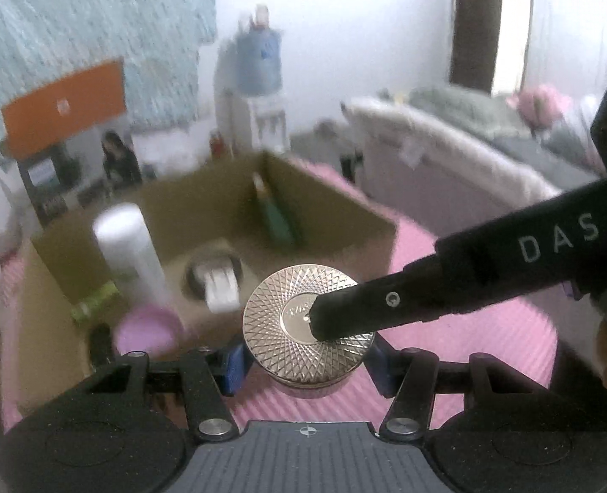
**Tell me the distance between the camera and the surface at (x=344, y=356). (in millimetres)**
113

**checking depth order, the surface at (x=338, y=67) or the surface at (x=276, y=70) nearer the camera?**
surface at (x=276, y=70)

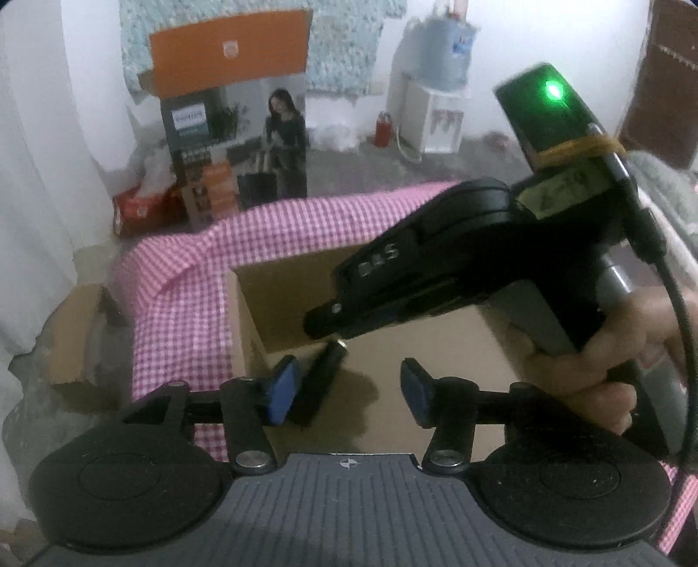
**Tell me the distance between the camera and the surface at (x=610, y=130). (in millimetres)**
1927

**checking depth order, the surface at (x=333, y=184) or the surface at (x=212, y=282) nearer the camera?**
surface at (x=212, y=282)

